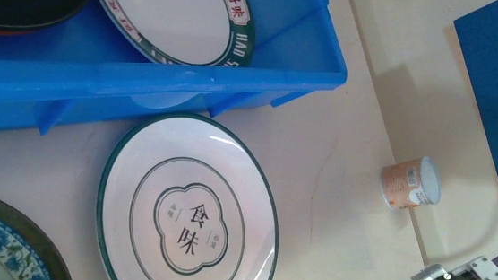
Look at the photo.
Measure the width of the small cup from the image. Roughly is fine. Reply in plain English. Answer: Maybe 9 centimetres.
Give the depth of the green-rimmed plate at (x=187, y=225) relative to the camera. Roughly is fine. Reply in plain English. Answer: Estimated at 29 centimetres.
